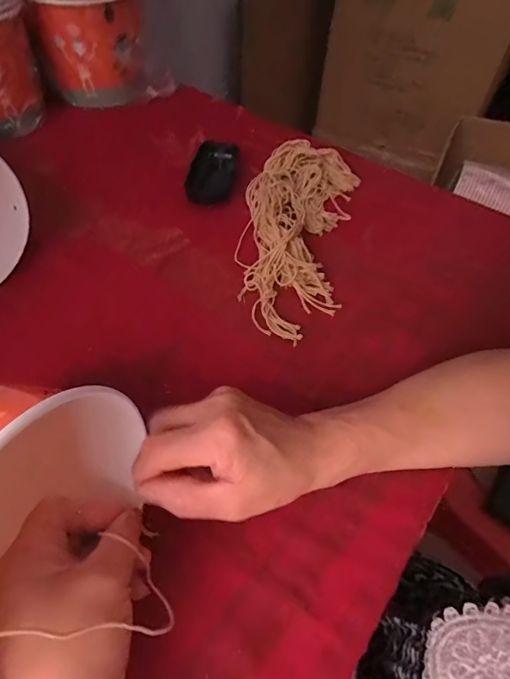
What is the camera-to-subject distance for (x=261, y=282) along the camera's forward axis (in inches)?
16.84

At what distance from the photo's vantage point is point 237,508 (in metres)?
0.243

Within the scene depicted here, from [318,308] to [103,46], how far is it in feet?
1.666

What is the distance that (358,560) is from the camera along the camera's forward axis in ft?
0.921

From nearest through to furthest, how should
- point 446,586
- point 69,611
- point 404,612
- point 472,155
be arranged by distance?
point 69,611 → point 404,612 → point 446,586 → point 472,155

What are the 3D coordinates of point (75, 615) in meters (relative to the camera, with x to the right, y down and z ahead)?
(-0.082, 0.127, 0.187)

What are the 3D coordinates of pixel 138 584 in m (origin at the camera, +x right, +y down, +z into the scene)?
(-0.070, 0.147, 0.246)

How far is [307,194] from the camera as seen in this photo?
510mm

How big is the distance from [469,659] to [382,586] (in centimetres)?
6.0

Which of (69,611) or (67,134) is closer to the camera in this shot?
(69,611)

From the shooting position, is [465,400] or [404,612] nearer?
[465,400]

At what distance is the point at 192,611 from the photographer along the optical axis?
258 millimetres

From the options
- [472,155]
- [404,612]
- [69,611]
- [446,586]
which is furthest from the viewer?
[472,155]

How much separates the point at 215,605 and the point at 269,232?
0.347 meters

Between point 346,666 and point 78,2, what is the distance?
0.763 m

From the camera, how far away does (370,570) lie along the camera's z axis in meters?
0.278

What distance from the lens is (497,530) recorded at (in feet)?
2.036

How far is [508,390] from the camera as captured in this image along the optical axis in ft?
0.962

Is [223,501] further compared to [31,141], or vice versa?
[31,141]

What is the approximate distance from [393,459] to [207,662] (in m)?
0.170

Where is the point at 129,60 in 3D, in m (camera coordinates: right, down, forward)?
(-0.188, -0.421, 0.628)

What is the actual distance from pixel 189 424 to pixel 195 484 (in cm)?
3.5

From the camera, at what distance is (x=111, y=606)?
0.197 m
